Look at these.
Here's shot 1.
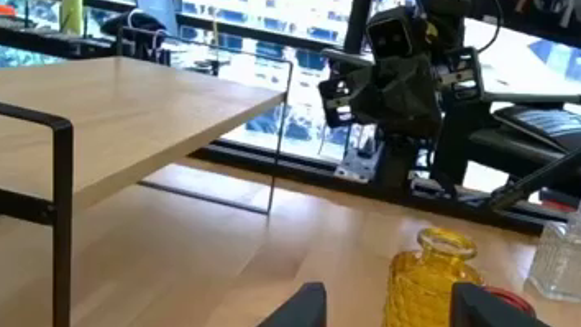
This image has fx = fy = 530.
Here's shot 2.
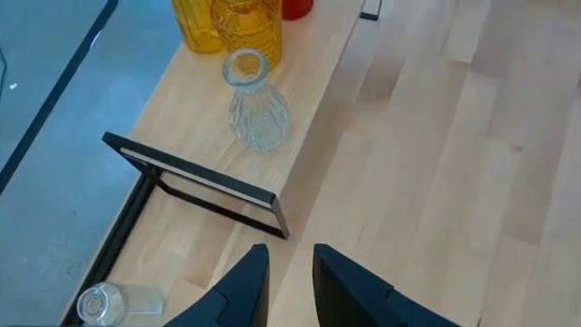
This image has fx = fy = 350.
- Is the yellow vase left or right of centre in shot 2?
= left
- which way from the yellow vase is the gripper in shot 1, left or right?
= left
